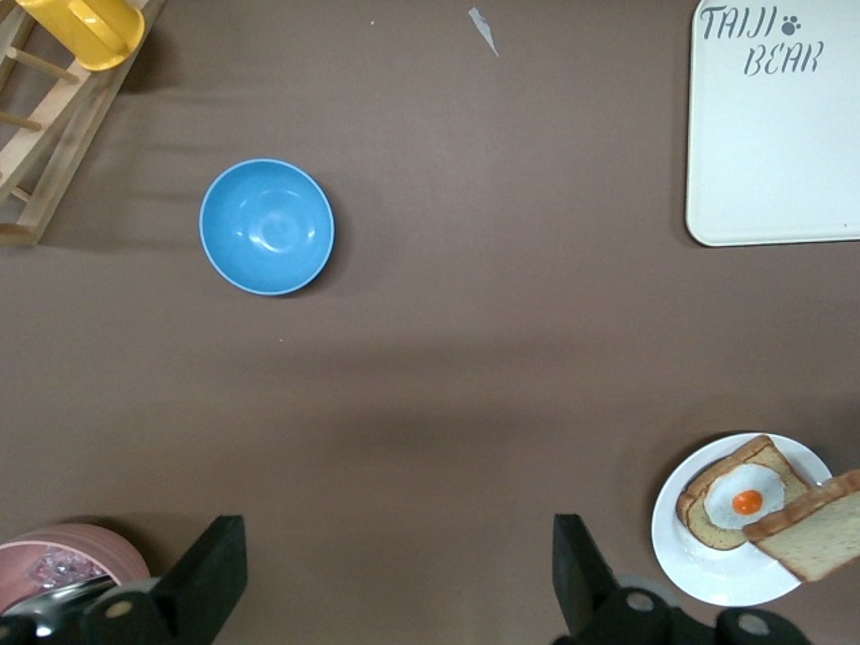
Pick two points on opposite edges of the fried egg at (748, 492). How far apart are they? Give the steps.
Real span ≈ 8.8 cm
Edges: (708, 514), (778, 477)
Span in pixels = √((778 − 708)² + (514 − 477)²) = 79 px
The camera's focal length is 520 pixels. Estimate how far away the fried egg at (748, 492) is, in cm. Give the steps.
Depth = focal length × real span / span in pixels = 520 × 8.8 / 79 = 57.9 cm
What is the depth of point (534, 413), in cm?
61.3
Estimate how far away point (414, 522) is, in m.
0.63
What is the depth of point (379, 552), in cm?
64.0
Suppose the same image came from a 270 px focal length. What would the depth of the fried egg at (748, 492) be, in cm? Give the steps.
Depth = focal length × real span / span in pixels = 270 × 8.8 / 79 = 30.1 cm
